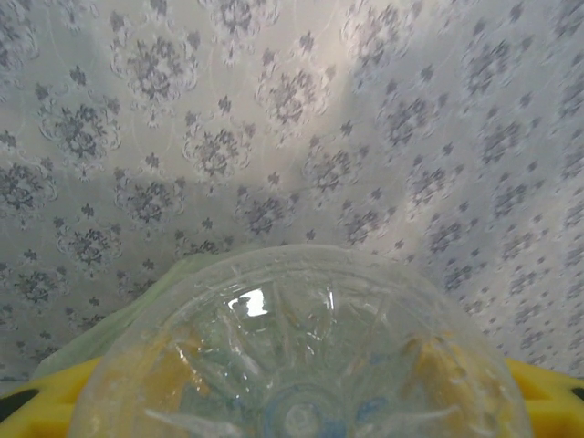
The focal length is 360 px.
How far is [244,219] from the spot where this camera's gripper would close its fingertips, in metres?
0.300

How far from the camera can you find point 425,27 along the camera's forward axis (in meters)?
0.304

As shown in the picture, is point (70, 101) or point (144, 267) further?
point (144, 267)

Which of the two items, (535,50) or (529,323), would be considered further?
(529,323)

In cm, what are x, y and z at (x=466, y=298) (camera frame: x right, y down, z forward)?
(25.3, 11.8, 52.8)

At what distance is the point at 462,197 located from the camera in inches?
16.38

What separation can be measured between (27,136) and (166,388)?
0.325 meters

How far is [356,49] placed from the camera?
1.001ft

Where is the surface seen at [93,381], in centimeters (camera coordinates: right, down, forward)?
(-3.8, 3.0, 6.6)

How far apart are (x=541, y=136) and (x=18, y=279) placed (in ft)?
1.929

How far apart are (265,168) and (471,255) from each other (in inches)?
12.13

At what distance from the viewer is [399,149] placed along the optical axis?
36.7 centimetres

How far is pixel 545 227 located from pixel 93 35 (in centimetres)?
54.3

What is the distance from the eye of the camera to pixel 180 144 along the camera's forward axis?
0.327 metres

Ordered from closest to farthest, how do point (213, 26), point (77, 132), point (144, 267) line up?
point (213, 26)
point (77, 132)
point (144, 267)

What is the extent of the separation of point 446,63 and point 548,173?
0.205 metres

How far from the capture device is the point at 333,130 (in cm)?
34.4

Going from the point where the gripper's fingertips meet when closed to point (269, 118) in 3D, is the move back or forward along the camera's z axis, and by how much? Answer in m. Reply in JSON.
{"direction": "forward", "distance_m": 0.234}

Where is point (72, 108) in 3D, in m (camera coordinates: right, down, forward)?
(-0.186, -0.093, 0.295)

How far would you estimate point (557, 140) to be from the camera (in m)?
0.392

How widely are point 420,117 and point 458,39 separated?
0.073 meters

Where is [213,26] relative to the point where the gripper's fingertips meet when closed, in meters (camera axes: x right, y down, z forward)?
(-0.066, -0.186, 0.186)

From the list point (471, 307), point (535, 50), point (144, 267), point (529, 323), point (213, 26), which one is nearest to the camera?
point (213, 26)

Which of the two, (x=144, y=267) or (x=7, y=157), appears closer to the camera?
(x=7, y=157)

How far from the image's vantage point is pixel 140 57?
0.282 meters

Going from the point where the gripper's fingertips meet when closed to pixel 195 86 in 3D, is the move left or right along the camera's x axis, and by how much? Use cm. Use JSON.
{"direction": "left", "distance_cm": 8.6}

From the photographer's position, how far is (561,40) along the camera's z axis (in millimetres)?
329
